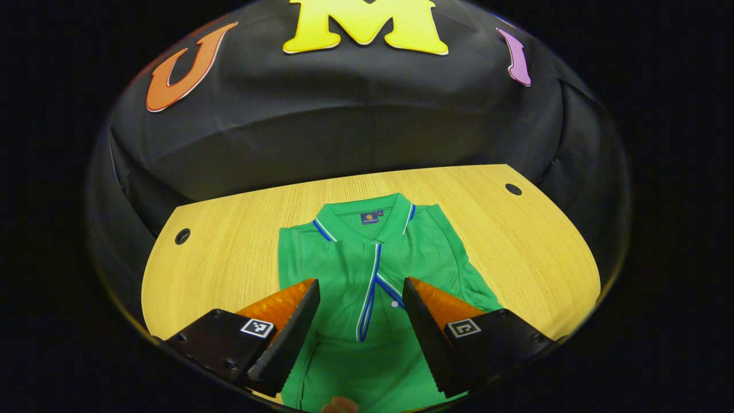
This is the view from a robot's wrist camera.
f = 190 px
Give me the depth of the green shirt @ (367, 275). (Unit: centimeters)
21.5 cm, roughly.
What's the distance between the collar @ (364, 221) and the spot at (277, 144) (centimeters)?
Roughly 24.5 cm.
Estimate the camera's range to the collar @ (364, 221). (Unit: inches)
Its depth is about 11.7 in.
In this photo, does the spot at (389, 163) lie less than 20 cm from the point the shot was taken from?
No.
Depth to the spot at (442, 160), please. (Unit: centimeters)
About 42.4 cm from the camera.
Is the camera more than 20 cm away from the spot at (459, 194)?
Yes.
